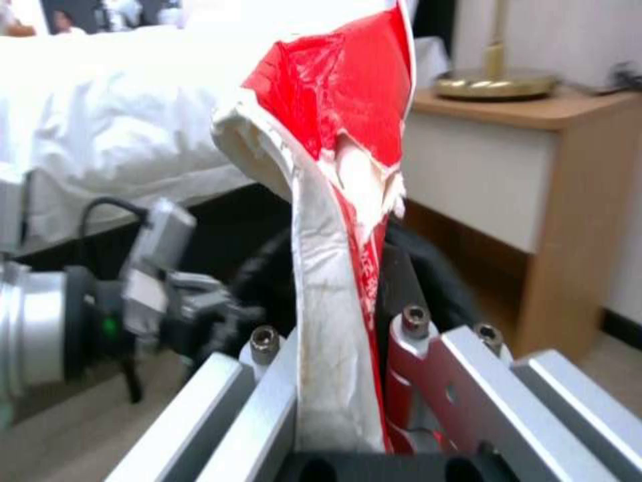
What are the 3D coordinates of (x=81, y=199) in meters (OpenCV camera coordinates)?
(-0.397, -0.054, 0.531)

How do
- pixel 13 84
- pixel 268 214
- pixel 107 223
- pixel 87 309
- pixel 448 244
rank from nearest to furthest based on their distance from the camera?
pixel 87 309 → pixel 13 84 → pixel 107 223 → pixel 268 214 → pixel 448 244

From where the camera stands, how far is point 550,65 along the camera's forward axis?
804mm

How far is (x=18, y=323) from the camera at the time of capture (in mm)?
222

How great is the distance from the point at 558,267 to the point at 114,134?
0.762m

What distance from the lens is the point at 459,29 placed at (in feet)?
3.213

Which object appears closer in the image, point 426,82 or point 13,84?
point 13,84

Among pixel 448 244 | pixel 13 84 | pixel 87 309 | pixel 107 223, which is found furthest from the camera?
pixel 448 244

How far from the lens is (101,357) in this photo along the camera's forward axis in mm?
257

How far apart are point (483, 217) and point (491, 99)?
0.164m

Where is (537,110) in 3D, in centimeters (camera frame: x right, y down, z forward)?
(33.7, -15.5, 50.1)

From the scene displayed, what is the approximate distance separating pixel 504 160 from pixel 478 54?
1.744 ft

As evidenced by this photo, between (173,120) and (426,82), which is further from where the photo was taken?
(426,82)

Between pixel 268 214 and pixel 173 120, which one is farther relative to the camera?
pixel 268 214

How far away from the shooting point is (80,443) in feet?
2.203

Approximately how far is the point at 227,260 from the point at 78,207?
11.65 inches

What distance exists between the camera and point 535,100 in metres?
0.565

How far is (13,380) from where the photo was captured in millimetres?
223

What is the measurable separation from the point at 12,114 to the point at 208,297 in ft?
1.400

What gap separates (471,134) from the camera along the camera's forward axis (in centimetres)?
58.0

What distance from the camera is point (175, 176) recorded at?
0.610 m

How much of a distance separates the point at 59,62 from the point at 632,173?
0.989m

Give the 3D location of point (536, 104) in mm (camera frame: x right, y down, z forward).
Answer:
(360, -173, 536)
